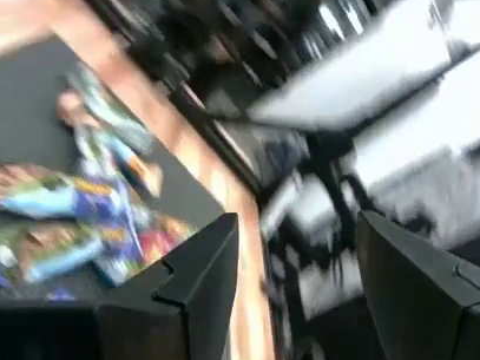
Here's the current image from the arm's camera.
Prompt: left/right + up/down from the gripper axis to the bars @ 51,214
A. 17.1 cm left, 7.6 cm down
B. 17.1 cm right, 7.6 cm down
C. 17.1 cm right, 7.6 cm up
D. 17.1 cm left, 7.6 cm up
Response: A

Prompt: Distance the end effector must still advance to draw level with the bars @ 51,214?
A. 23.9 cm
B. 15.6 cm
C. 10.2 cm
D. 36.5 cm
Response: B

